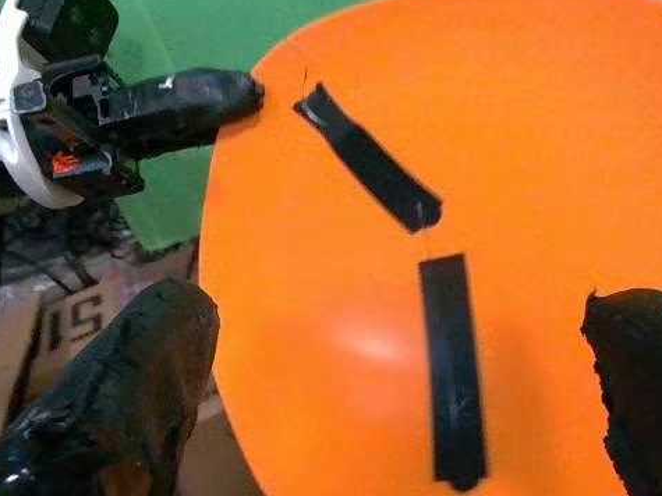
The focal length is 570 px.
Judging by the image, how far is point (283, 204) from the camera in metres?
0.261

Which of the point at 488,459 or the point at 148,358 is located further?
the point at 488,459

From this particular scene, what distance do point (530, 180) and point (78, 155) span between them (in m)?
0.204

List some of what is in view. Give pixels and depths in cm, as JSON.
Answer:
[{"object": "plate", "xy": [547, 218], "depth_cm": 20.3}]

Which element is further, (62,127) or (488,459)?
(62,127)

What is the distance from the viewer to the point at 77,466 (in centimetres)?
6.1

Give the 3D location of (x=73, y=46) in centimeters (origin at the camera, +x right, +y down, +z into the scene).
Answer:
(-12.6, -9.9, 28.6)

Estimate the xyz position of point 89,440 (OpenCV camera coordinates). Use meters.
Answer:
(-0.027, 0.021, 0.063)

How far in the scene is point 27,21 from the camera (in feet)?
0.892

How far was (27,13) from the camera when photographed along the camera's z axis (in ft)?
0.896

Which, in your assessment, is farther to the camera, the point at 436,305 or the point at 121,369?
the point at 436,305

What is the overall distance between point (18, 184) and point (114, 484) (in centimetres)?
24.3

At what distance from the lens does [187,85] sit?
261mm

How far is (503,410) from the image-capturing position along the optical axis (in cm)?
17.6

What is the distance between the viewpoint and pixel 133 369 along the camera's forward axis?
7.4cm

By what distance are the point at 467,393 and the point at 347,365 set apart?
0.161ft

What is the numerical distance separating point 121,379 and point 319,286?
17.0cm

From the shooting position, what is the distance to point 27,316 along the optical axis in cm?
79.3
